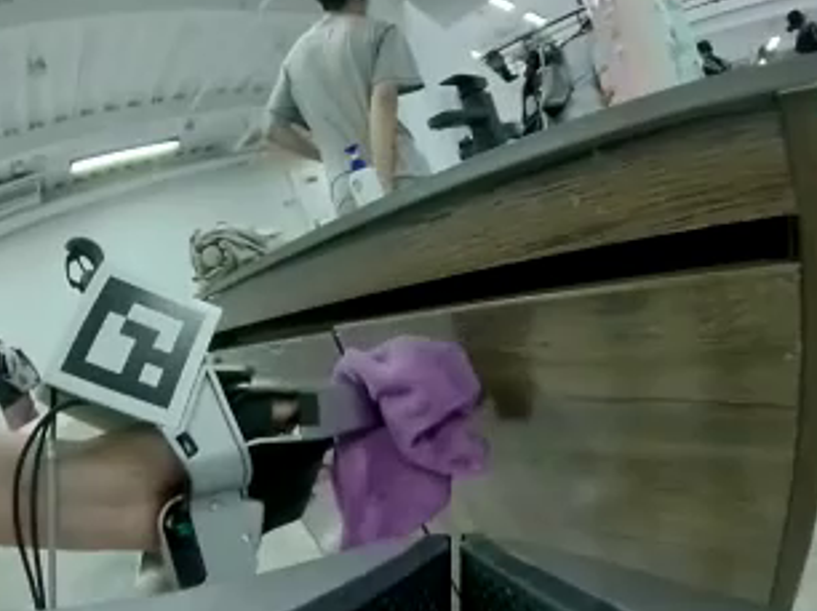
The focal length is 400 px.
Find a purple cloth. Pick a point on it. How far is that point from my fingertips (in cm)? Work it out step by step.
Where the fingertips would meet: at (428, 531), depth ≈ 10.7 cm
Purple cloth: at (393, 470), depth ≈ 26.3 cm
Ahead = object depth - fingertip depth = 26.3 - 10.7 = 15.6 cm
Right of the fingertips ≈ -3.3 cm
Down from the fingertips ≈ 3.4 cm
Total distance = √(ahead² + right² + down²) = √(15.6² + (-3.3)² + 3.4²) = 16.3 cm
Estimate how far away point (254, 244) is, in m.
0.504
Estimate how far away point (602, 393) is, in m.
0.248
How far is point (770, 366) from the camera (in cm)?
17.9
